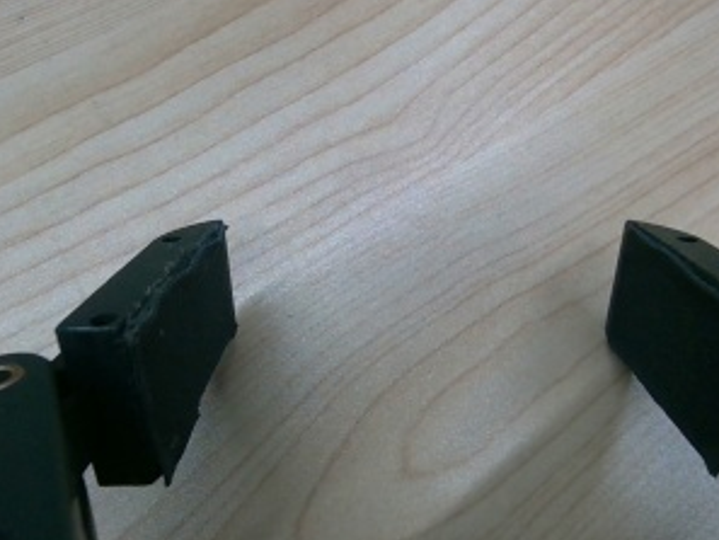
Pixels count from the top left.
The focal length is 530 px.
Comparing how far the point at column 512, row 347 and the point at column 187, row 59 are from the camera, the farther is the point at column 187, row 59.
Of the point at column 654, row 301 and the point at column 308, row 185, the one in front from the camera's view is the point at column 654, row 301.
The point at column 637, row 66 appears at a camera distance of 13 cm.
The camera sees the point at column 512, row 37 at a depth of 14 cm.
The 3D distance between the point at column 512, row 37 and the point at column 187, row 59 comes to 8 cm.
